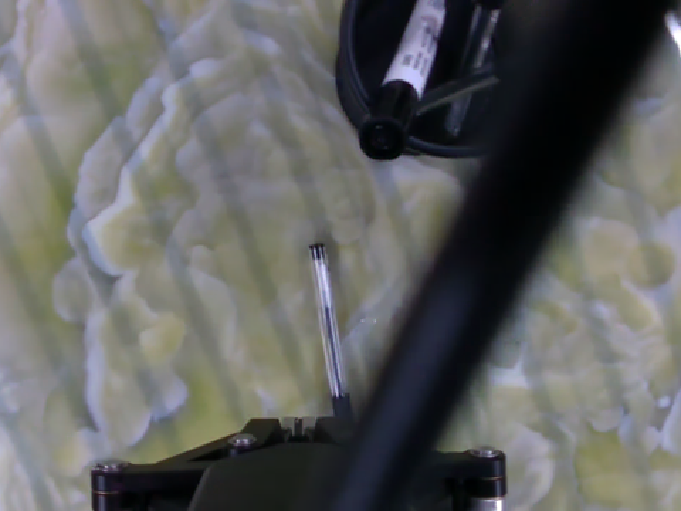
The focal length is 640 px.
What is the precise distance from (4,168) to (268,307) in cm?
15.4

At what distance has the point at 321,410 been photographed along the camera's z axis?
1.161 feet

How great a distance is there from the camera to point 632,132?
1.129 feet

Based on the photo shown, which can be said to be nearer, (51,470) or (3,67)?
(3,67)

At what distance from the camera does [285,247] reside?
34.0cm

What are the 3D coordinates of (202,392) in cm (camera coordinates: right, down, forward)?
(-7.6, 7.5, 34.7)

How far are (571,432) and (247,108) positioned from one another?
0.250m

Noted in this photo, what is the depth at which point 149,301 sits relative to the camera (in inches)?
13.31

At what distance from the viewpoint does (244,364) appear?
34.6cm

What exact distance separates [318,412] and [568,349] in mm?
141

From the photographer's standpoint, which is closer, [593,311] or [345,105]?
[345,105]

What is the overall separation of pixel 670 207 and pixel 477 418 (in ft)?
0.497

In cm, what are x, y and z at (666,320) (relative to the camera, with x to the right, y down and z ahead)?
(17.6, 3.5, 35.9)

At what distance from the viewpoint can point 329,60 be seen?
1.077ft

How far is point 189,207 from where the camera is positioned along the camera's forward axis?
1.093ft

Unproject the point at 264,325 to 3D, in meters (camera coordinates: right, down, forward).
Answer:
(-0.041, 0.038, 0.344)

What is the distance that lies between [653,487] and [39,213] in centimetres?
37.0

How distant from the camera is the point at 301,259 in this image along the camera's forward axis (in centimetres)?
34.1

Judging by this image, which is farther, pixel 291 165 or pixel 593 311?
pixel 593 311

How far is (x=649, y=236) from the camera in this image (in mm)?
352

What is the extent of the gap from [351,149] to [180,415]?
0.561 ft
